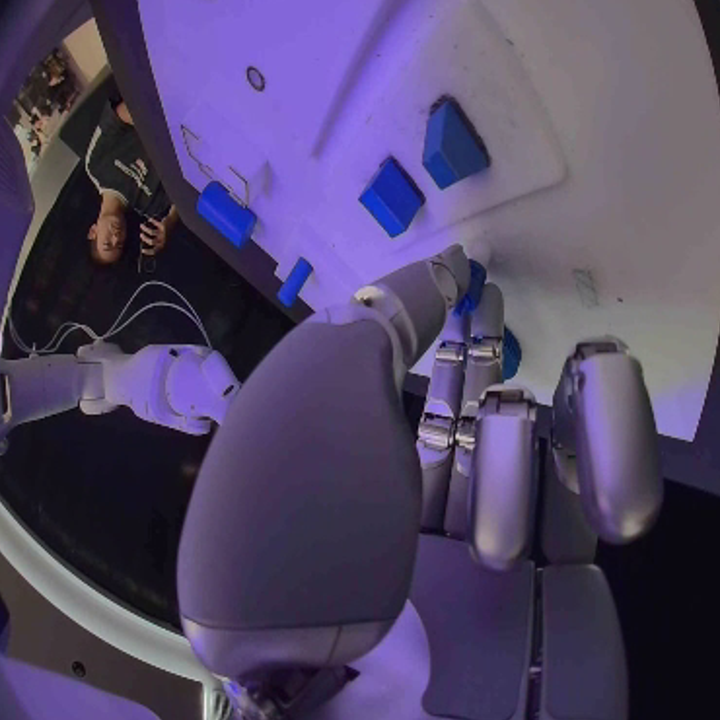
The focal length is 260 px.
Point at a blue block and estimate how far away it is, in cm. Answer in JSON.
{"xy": [390, 197], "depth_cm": 9.7}
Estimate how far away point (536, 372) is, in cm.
17.7
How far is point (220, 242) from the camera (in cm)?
43.8
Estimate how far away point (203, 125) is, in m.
0.12
